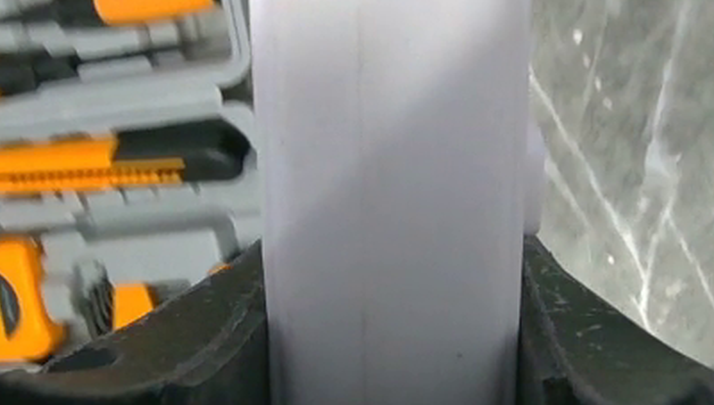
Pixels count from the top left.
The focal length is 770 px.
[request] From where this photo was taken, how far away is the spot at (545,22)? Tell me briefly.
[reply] The spot at (545,22) lies at roughly 29.7 cm from the camera.
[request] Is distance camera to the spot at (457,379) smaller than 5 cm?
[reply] no
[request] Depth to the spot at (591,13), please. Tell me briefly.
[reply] The spot at (591,13) is at a depth of 29.0 cm.
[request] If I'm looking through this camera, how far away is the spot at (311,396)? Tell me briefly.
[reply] From where the picture was taken, the spot at (311,396) is about 9.4 cm away.
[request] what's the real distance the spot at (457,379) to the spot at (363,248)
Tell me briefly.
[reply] From the spot at (457,379) to the spot at (363,248) it is 1.9 cm.
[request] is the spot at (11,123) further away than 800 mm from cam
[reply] no
